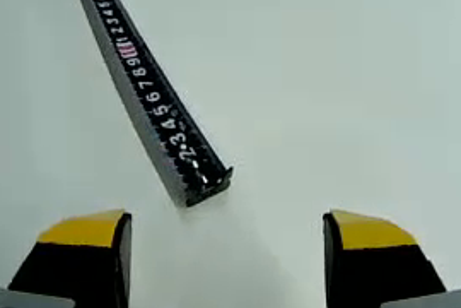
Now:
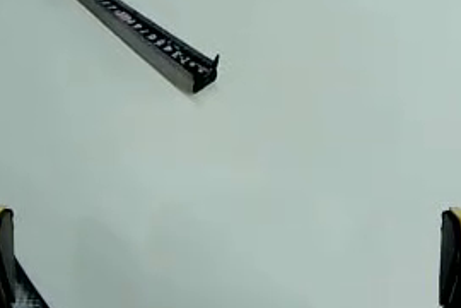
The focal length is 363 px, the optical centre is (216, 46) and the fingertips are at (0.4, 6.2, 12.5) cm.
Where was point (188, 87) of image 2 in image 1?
[181, 198]
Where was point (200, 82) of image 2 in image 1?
[199, 195]
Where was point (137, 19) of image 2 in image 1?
[144, 58]
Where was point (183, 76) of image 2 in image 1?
[178, 177]
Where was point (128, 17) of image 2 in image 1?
[133, 54]
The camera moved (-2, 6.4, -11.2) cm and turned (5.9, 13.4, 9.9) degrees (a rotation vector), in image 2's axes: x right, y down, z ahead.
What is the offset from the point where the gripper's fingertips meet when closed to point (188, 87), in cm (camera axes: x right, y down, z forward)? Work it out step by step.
Match in image 1: (181, 198)
Lens distortion: large, but it mostly cancels out here
Without the rotation = (181, 198) rotated by (-5.9, -13.4, -9.9) degrees = (121, 264)
Disparity in y = 264 - 87 = 177 px
Pixels from centre = 264 - 46 = 218 px
Depth = (focal length × move down - pixels from centre × move ahead) / disparity = (363 × 6.4 - 218 × (-11.2)) / 177 = (2323.2 - (-2441.6)) / 177 = 4764.8 / 177 = 26.9 cm
Right of the camera = (x - centre x) × depth / focal length = (188 - 216) × 26.9 / 363 = -2.1 cm
Down from the camera = (y - centre y) × depth / focal length = (87 - 46) × 26.9 / 363 = 3.0 cm
Offset = (right, down, depth) - fingertips = (-2.1, 3.0, 26.9) - (0.4, 6.2, 12.5) = (-2.5, -3.2, 14.4) cm
If I closed now, would that point be between the fingertips? no
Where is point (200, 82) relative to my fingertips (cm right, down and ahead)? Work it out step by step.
Match in image 1: (199, 195)
Lens distortion: small
Without the rotation = (199, 195) rotated by (-5.9, -13.4, -9.9) degrees = (141, 255)
Disparity in y = 255 - 82 = 173 px
Pixels from centre = 255 - 46 = 209 px
Depth = (focal length × move down - pixels from centre × move ahead) / disparity = (363 × 6.4 - 209 × (-11.2)) / 173 = (2323.2 - (-2340.8)) / 173 = 4664 / 173 = 27.0 cm
Right of the camera = (x - centre x) × depth / focal length = (200 - 216) × 27.0 / 363 = -1.2 cm
Down from the camera = (y - centre y) × depth / focal length = (82 - 46) × 27.0 / 363 = 2.7 cm
Offset = (right, down, depth) - fingertips = (-1.2, 2.7, 27.0) - (0.4, 6.2, 12.5) = (-1.6, -3.5, 14.5) cm
If I closed now, would that point be between the fingertips? no
